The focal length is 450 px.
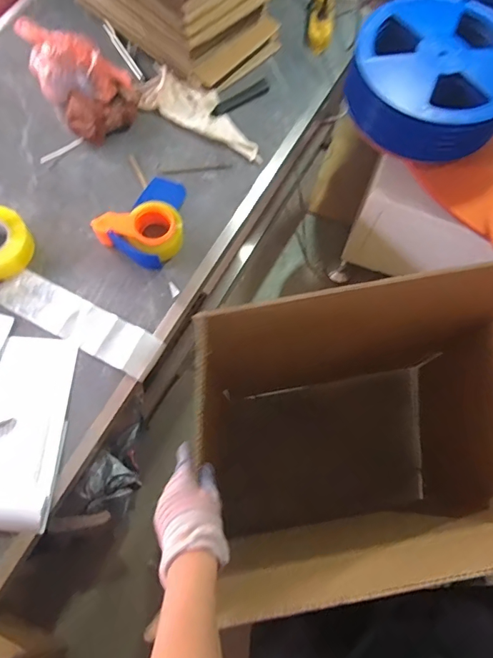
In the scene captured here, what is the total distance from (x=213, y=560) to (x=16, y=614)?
74.8cm

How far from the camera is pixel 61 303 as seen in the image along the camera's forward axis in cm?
85.1

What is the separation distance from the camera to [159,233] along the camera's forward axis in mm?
880

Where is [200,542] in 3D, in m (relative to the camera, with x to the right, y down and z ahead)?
(-0.047, 0.217, 0.456)

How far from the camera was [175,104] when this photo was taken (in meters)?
0.983

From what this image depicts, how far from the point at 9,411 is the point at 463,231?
94.9 centimetres

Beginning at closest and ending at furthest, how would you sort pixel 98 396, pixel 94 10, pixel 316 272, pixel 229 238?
1. pixel 98 396
2. pixel 229 238
3. pixel 94 10
4. pixel 316 272

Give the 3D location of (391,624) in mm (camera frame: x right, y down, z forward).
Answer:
(180, 367, 557)

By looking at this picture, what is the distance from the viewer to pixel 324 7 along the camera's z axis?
40.45 inches

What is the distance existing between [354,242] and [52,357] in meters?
0.779

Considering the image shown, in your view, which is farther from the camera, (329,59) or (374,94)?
(329,59)

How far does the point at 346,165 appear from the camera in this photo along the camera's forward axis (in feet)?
4.682

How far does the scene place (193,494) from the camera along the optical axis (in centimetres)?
50.1

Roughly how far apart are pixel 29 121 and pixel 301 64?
0.641 metres

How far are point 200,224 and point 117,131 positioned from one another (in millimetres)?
288

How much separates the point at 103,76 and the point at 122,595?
3.977 feet

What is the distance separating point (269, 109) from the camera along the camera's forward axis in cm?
101.6

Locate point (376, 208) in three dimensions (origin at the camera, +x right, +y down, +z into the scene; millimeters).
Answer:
(306, -283, 1052)

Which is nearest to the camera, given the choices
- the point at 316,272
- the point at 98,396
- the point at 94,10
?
the point at 98,396

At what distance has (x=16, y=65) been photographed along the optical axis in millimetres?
1026

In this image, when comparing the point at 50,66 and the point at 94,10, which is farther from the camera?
the point at 94,10

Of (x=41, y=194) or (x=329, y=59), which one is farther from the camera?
(x=329, y=59)

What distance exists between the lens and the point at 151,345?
0.829 meters
